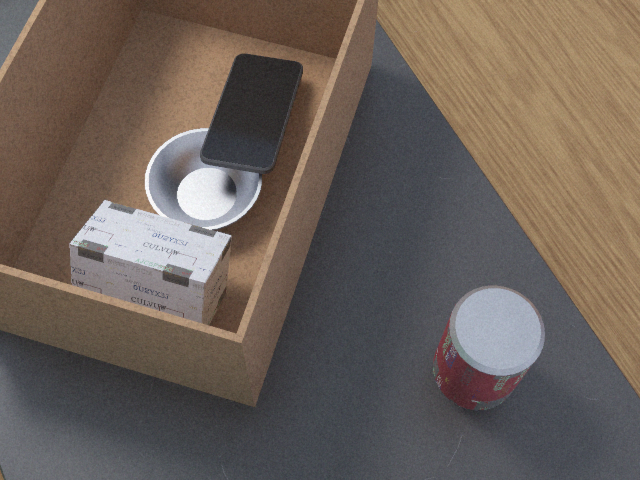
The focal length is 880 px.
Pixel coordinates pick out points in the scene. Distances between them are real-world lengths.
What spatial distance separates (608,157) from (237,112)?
1.025 metres

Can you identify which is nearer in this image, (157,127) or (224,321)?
(224,321)

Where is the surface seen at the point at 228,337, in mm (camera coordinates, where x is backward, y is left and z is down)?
(-614, 64, 68)

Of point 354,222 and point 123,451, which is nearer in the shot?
point 123,451

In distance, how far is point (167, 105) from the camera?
0.896 m

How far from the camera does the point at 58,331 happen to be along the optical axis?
28.96 inches

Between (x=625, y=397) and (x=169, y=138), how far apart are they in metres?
0.491

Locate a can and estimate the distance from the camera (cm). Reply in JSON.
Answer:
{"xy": [487, 347], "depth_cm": 67.6}

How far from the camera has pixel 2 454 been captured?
0.746 meters

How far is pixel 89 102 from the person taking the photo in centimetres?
88.2

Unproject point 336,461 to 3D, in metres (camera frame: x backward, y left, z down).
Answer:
(-0.746, -0.014, 0.187)

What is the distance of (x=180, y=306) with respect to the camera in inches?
29.11

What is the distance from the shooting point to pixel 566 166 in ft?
5.419

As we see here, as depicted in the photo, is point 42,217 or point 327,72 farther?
point 327,72

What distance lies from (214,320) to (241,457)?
12.5 centimetres

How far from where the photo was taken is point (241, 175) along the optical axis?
2.788 ft

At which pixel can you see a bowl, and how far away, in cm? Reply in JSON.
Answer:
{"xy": [198, 185], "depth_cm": 85.1}

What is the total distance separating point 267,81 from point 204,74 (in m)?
0.081

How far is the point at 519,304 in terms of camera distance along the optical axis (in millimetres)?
691
